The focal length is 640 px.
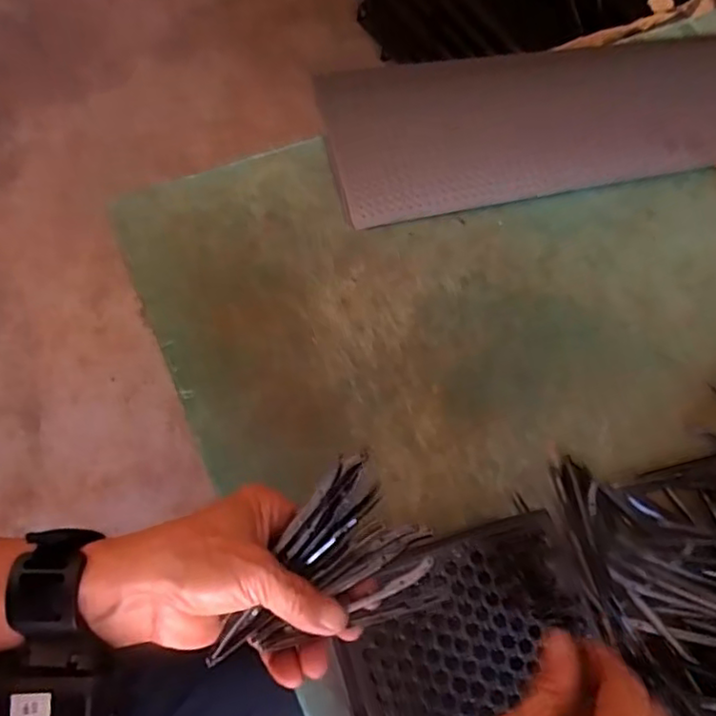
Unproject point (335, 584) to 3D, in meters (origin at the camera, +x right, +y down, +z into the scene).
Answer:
(-0.012, 0.114, 0.322)

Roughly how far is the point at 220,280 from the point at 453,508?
25.7cm

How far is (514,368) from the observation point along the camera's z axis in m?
0.521

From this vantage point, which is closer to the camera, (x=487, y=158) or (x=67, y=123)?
(x=487, y=158)

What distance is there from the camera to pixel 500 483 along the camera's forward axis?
49.3 cm

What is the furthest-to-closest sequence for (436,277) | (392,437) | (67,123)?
(67,123), (436,277), (392,437)

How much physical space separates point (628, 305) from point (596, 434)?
0.407 feet

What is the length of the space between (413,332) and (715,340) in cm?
26.1

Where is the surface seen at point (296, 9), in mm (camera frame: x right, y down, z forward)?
(-143, -792, 1441)

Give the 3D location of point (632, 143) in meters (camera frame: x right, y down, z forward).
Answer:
(0.258, -0.203, 0.622)

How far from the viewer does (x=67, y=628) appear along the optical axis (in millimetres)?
275

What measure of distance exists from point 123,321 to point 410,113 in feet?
2.237

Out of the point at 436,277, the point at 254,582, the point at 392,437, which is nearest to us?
the point at 254,582

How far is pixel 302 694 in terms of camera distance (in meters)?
0.406

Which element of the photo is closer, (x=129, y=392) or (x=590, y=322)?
(x=590, y=322)

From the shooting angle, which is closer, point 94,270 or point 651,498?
point 651,498

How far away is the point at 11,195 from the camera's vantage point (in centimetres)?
114.0

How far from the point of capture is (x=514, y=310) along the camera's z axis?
1.790ft

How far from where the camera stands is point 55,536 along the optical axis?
0.283 m

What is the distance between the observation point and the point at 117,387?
1028 mm

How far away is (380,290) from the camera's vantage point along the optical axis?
535 millimetres

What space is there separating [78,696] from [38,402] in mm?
851

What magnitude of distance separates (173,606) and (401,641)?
13.4 centimetres
